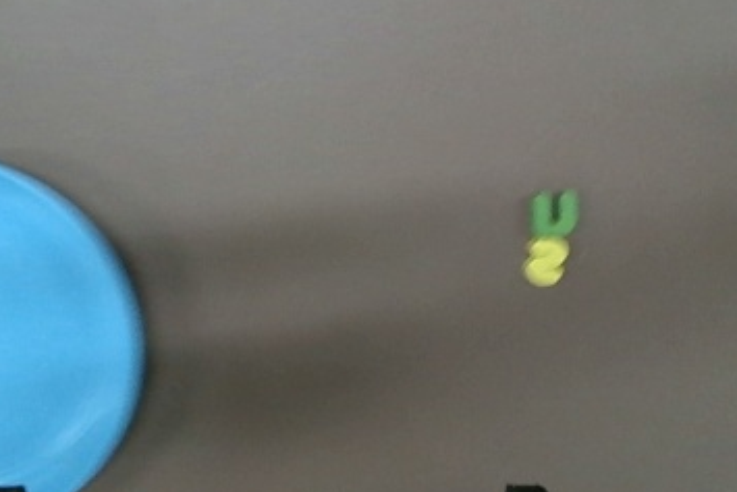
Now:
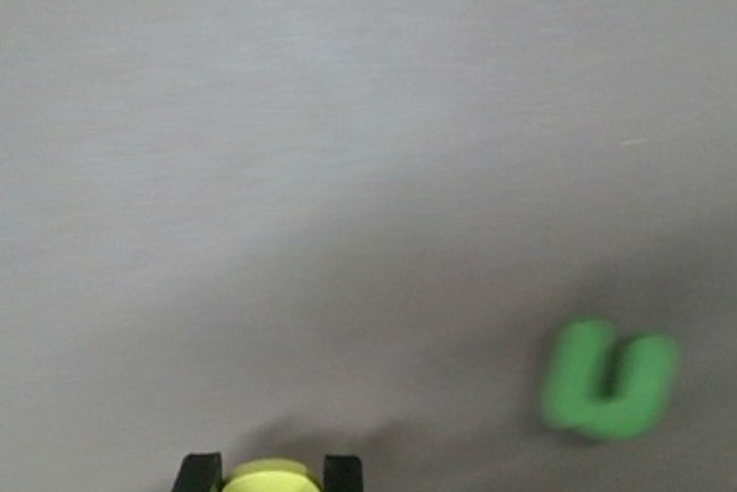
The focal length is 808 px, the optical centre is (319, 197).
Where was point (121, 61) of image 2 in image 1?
out of view
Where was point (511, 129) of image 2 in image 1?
[552, 87]
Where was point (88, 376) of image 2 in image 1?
[343, 127]
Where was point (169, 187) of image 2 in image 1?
[409, 58]
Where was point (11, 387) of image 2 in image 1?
[307, 120]
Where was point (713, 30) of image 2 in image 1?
[640, 77]
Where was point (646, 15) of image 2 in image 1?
[619, 62]
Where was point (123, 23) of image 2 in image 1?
out of view
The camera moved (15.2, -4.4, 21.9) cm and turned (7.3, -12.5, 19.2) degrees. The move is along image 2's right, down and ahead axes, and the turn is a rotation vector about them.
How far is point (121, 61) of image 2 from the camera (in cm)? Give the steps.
Match in image 1: out of view, so can't triangulate
Depth: about 18.8 cm
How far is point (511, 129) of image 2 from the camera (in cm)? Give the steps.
Match in image 1: (552, 87)
Lens distortion: small
Without the rotation = (552, 87) rotated by (-7.3, 12.5, -19.2) degrees = (713, 78)
Parallax in x = 713 - 511 = 202 px
Pixels from centre = 713 - 319 = 394 px
Depth = (focal length * move right - pixels from centre * move ahead) / parallax = (808 * 15.2 - 394 * 21.9) / 202 = (12281.6 - 8628.6) / 202 = 3653 / 202 = 18.1 cm
